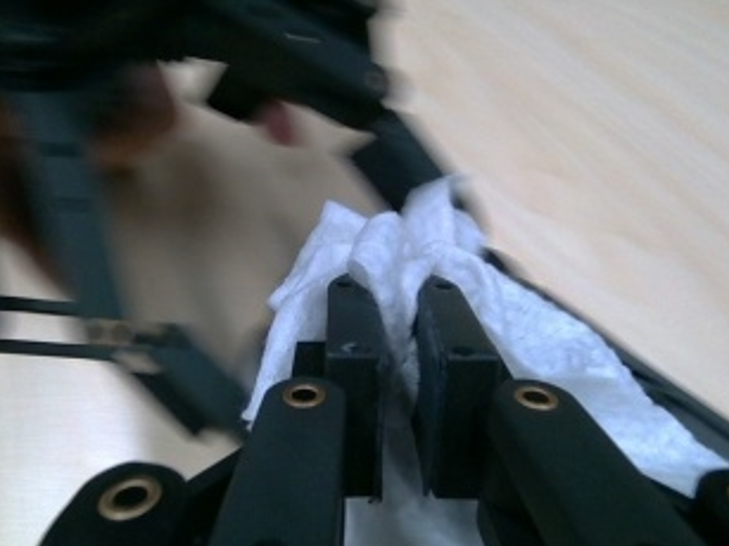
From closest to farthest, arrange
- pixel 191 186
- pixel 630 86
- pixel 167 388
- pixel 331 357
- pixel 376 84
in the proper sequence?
pixel 331 357 → pixel 167 388 → pixel 376 84 → pixel 191 186 → pixel 630 86

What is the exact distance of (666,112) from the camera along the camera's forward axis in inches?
8.80

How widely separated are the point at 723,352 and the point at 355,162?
0.122 metres

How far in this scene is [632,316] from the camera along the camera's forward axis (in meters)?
0.163

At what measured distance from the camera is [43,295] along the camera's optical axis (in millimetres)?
157

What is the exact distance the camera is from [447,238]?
104 millimetres

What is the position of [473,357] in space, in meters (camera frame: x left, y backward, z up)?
(-0.014, -0.069, -0.011)

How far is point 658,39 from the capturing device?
0.845ft

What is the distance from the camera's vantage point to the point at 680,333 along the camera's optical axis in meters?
0.160

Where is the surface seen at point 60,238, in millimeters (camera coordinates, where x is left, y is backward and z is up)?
(54, -88, 6)

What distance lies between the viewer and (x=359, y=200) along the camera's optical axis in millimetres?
187

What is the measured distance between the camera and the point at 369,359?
69mm

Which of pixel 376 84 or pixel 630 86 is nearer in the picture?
pixel 376 84

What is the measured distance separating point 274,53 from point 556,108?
5.89 inches

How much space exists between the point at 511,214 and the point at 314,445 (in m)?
0.147

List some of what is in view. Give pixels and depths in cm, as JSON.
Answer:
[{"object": "white tissue", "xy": [392, 257], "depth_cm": 9.4}]

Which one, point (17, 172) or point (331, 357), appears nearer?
point (331, 357)

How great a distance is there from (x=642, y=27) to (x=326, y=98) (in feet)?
0.715
